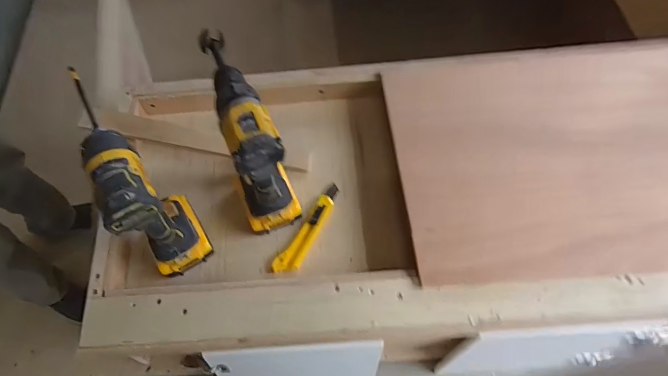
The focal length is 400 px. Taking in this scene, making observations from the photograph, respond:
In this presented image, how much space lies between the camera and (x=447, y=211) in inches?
23.32

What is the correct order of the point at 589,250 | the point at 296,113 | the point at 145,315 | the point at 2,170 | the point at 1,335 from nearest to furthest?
1. the point at 145,315
2. the point at 589,250
3. the point at 296,113
4. the point at 2,170
5. the point at 1,335

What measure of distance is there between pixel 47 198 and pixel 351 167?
112.0 cm

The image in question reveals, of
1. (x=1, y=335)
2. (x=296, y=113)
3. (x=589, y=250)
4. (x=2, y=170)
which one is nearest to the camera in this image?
(x=589, y=250)

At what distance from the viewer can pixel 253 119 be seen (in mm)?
431

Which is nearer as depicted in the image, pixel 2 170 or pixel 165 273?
pixel 165 273

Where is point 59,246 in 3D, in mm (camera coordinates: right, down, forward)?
(-1017, 214, 1388)

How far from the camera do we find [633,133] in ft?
2.072

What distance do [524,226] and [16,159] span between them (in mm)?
1238

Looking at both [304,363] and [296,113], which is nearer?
[296,113]

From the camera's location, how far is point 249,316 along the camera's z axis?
1.793 feet

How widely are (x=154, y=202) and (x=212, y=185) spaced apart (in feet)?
0.894

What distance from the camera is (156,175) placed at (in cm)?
64.3

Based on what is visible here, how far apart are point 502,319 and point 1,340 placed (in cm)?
151.8

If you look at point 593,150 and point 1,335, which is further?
point 1,335

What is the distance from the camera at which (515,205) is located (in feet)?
1.963

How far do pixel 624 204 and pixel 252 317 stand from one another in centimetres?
54.2

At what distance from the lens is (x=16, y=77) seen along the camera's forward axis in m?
1.778

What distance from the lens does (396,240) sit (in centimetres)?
63.6

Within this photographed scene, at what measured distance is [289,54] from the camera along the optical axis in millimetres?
1840

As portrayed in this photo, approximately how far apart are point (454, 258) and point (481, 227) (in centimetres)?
6.3

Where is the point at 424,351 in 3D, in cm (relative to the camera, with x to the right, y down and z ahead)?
(26.9, 49.2, 120.9)

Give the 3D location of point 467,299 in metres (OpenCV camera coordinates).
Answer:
(0.174, 0.148, 0.541)
